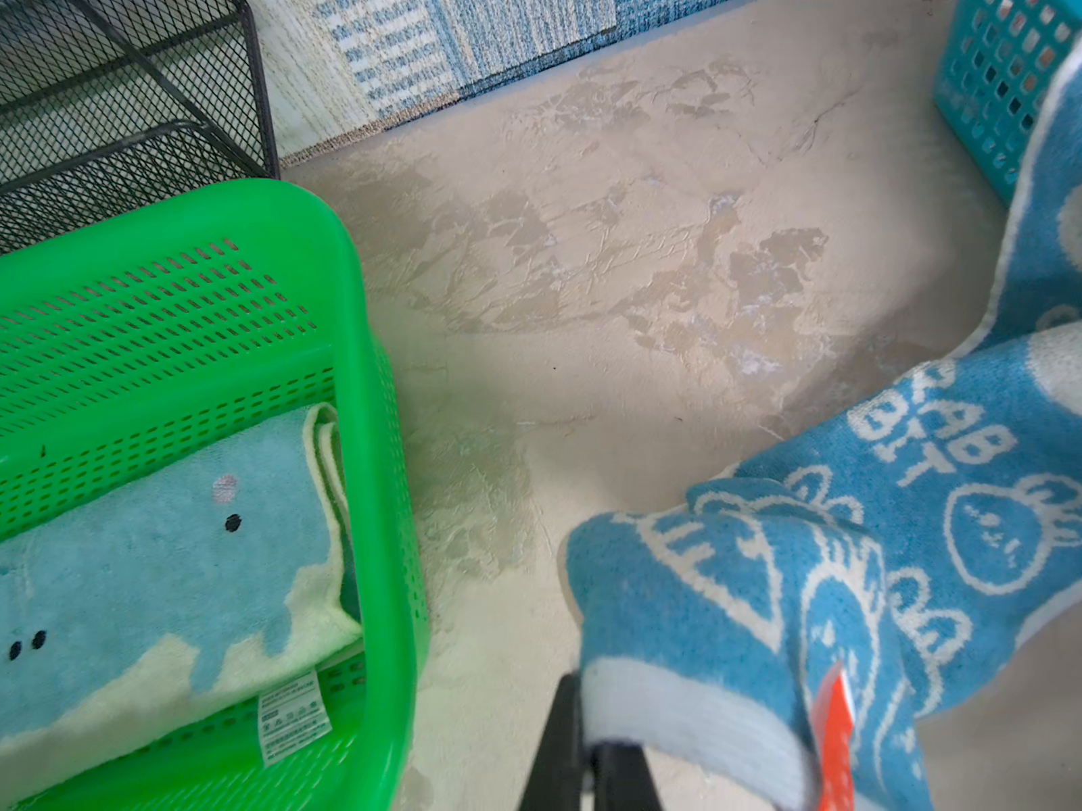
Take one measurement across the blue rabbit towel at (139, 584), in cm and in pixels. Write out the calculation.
Physical size ~ 12.7 cm
Opposite edges: (100, 498), (200, 717)
Size in the image = sqrt((200 - 100)**2 + (717 - 498)**2) = 241 px
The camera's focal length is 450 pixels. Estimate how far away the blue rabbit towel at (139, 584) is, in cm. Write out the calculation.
Depth = focal length * physical size / size in the image = 450 * 12.7 / 241 = 23.7 cm
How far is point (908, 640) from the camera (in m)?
0.203
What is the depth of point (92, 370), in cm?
25.8
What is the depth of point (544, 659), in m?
0.227
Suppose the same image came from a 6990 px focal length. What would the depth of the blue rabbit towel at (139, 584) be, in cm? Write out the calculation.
Depth = focal length * physical size / size in the image = 6990 * 12.7 / 241 = 368.4 cm
